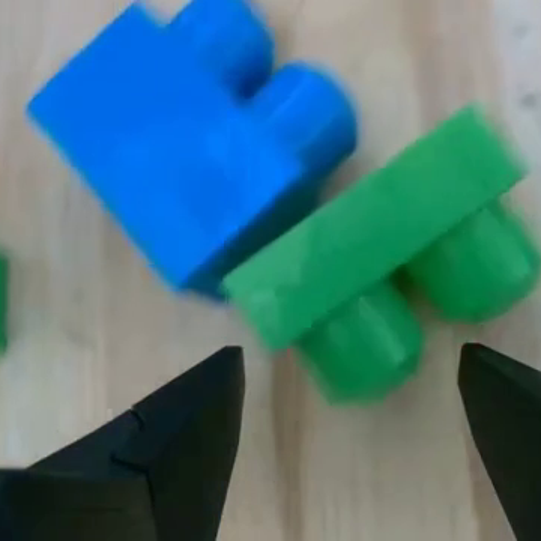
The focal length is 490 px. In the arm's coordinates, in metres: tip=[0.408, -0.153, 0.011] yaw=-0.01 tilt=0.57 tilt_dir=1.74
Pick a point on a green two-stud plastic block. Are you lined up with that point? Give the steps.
Green two-stud plastic block: at (397, 263)
Where the gripper would land: (347, 360)
Error right in the image ~ 0.011 m
Error up in the image ~ 0.020 m
Image right, in the arm's axes = (cos(yaw), sin(yaw)) = (cos(-0.01), sin(-0.01)) = (1.000, -0.010)
Image up, in the arm's axes = (-sin(yaw), cos(yaw)) = (0.010, 1.000)
Move = error right * image right + error up * image up = 0.011 * (1.000, -0.010) + 0.020 * (0.010, 1.000) = (0.011, 0.020) m
Goal = tip + move = (0.408, -0.153) + (0.011, 0.020) = (0.419, -0.133) m
Distance to move = sqrt(0.011**2 + 0.020**2) = 0.023 m
Lined up (within 0.02 m)? 0.023 >= 0.02, so no
